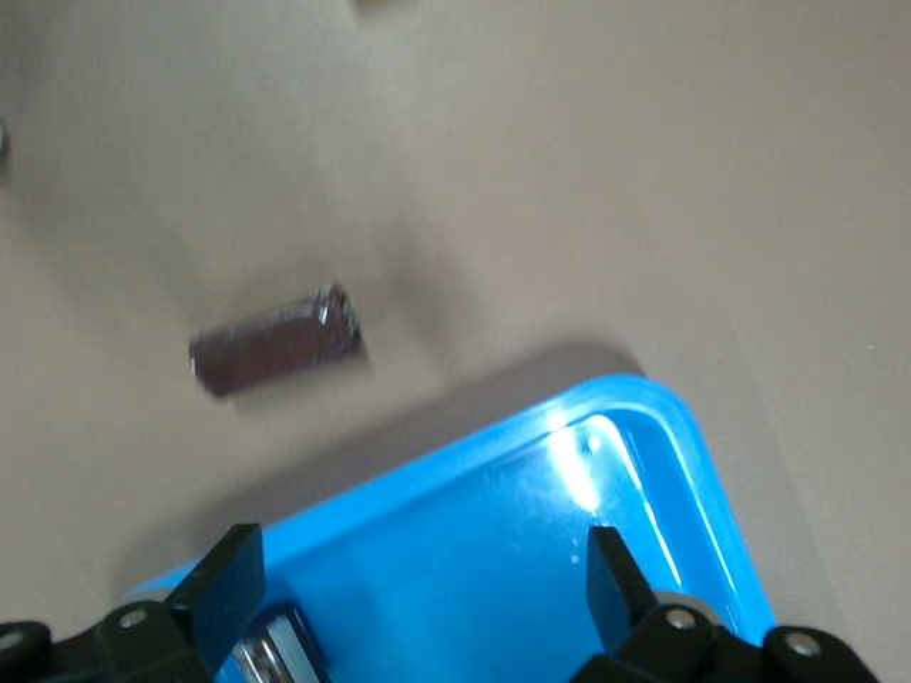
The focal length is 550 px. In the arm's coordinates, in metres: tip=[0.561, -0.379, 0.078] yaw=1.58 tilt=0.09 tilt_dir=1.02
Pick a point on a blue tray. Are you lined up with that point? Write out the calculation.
Blue tray: at (441, 572)
Going straight down, the gripper lands at: (423, 487)
Gap right in the image ≈ 0.007 m
Gap up in the image ≈ -0.055 m
Image right, in the arm's axes = (cos(yaw), sin(yaw)) = (cos(1.58), sin(1.58)) = (-0.009, 1.000)
Image up, in the arm's axes = (-sin(yaw), cos(yaw)) = (-1.000, -0.009)
Move = gap right · image right + gap up · image up = 0.007 · (-0.009, 1.000) + (-0.055) · (-1.000, -0.009) = (0.055, 0.007) m
Target = tip + move = (0.561, -0.379) + (0.055, 0.007) = (0.616, -0.372) m
Length of the move = √(0.055² + 0.007²) = 0.055 m
Lined up (within 0.02 m)? 0.055 ≥ 0.02, so no
